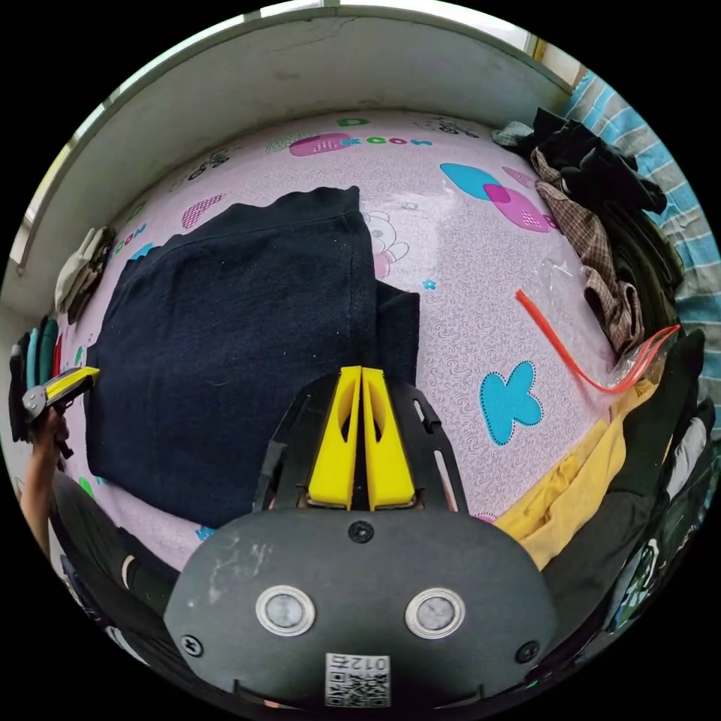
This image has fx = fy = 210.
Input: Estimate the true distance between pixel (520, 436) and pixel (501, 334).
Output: about 12.8 cm
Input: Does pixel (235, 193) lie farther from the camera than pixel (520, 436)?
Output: yes
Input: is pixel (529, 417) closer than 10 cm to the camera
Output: no
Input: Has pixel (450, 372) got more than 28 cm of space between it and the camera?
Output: no
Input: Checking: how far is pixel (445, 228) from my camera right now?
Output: about 26.1 cm
